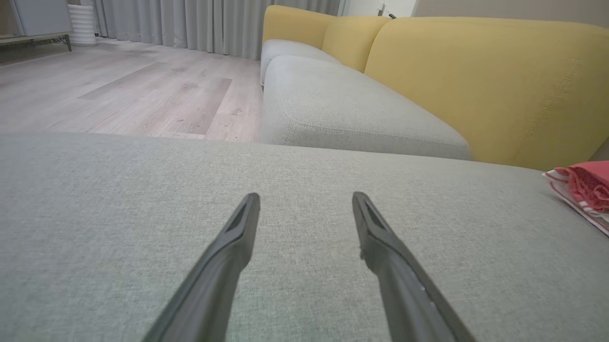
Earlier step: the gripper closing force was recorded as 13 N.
Input: Estimate how far from the lens the surface at 383,68 is. Report lengths in centimeters.
Output: Around 124.9 cm.
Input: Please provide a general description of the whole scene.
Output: The view looks across a grey upholstered surface, with two dark gripper fingers extending into the foreground. A sofa with grey seating and a yellow backrest runs along the right side, and a folded red and white cloth lies at the right edge. Pale plank flooring and grey curtains are visible in the background.
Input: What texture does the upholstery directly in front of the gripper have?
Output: It has a finely woven, slightly flecked texture.
Input: What's the camera's distance to the grey sofa seat seen at 95,213? Report lengths in centimeters.
Output: Around 16.0 cm.
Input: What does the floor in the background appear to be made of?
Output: Wood or wood-effect planks
Input: how far is the surface at 197,277 from the surface at 58,73 in real life
Report lengths in centimeters.
Output: Around 224.7 cm.
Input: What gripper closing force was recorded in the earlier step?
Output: The recorded gripper closing force was 13 N.
Input: How far does the surface at 73,299 sit from the grey sofa seat seen at 95,213? Report lengths in centimeters.
Output: Around 6.9 cm.
